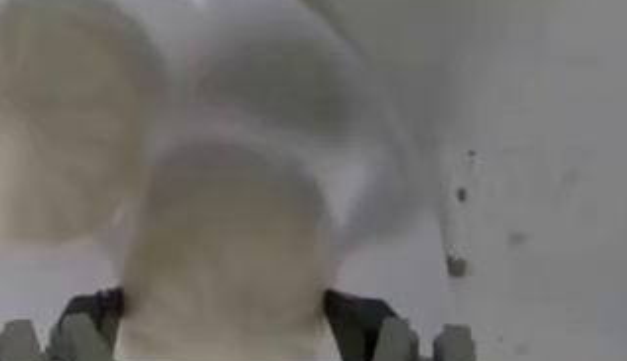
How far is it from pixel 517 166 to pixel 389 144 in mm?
67

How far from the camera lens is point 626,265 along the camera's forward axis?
307 mm

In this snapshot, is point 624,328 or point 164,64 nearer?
point 164,64

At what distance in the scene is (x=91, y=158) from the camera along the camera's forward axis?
21.9 centimetres

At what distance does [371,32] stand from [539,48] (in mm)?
73

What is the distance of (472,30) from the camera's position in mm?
282

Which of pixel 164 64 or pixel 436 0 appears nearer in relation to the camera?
pixel 164 64

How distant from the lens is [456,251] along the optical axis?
285 millimetres

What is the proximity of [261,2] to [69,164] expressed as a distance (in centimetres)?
9.0

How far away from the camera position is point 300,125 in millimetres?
249

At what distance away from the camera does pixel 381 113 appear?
0.251 meters

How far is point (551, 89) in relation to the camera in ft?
0.961

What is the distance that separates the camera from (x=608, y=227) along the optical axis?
304 mm

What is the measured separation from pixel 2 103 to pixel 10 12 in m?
0.034

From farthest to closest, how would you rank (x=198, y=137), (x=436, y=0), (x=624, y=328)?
1. (x=624, y=328)
2. (x=436, y=0)
3. (x=198, y=137)

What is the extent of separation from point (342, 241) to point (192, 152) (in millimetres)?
68

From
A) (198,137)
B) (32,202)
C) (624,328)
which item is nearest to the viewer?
(32,202)

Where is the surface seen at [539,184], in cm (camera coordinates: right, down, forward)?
(9.2, 0.1, 29.4)

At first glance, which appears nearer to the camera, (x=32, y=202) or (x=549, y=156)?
(x=32, y=202)

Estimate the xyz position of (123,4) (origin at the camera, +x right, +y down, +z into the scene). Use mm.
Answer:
(-68, -63, 226)

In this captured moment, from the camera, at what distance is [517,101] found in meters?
0.289

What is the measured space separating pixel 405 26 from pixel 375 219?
8.0 centimetres

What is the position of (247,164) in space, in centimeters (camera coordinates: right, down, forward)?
(-2.5, -0.6, 24.4)
